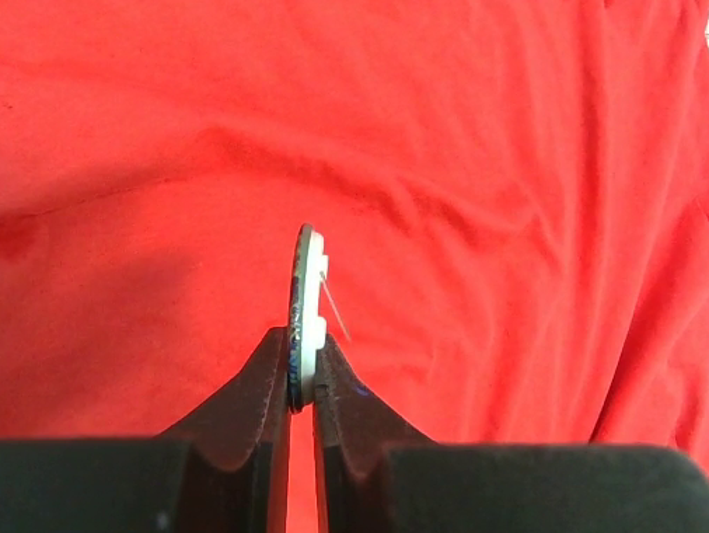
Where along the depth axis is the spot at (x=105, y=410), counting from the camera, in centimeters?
17.8 centimeters
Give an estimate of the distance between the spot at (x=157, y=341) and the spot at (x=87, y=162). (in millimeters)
66 millimeters
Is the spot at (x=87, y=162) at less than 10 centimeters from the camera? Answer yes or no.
no
